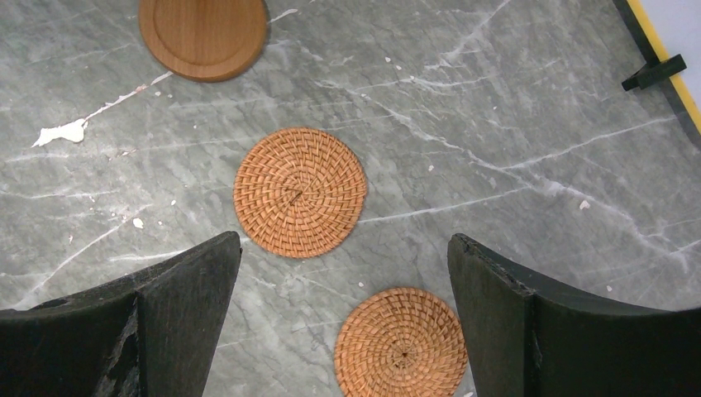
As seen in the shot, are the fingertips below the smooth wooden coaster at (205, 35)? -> Yes
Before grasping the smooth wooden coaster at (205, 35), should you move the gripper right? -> No
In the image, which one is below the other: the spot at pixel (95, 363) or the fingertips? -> The spot at pixel (95, 363)
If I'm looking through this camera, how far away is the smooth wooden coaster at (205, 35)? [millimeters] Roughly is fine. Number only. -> 263
